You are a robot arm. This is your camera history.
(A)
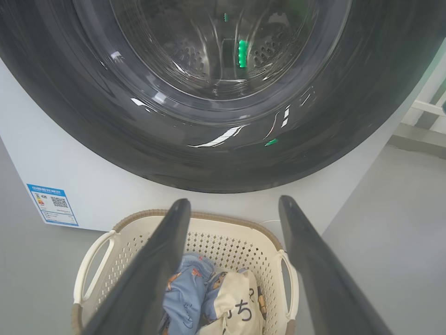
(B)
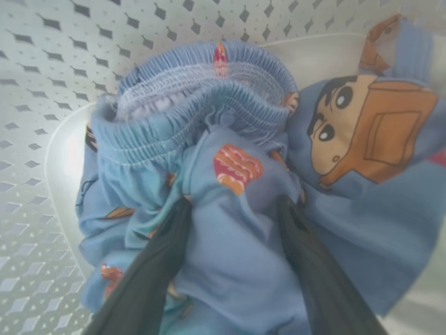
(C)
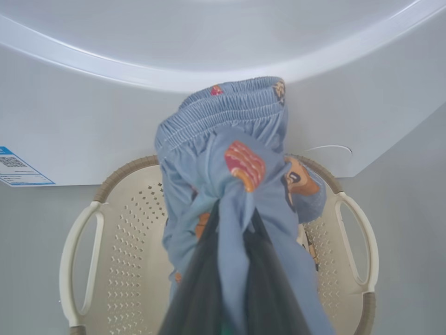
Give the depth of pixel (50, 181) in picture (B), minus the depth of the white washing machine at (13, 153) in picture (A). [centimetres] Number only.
-20.5

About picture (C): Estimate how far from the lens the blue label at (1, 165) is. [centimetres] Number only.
31.5

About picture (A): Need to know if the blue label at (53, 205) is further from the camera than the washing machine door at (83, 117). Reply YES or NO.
YES

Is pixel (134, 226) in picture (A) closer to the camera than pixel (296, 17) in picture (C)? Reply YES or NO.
NO

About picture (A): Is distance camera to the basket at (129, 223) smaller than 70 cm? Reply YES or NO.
YES

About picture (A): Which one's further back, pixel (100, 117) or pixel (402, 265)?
pixel (402, 265)

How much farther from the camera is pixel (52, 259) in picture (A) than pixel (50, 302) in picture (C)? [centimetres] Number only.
14.3

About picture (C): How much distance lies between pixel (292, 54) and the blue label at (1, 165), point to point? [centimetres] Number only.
38.6

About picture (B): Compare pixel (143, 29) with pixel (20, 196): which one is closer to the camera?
pixel (143, 29)

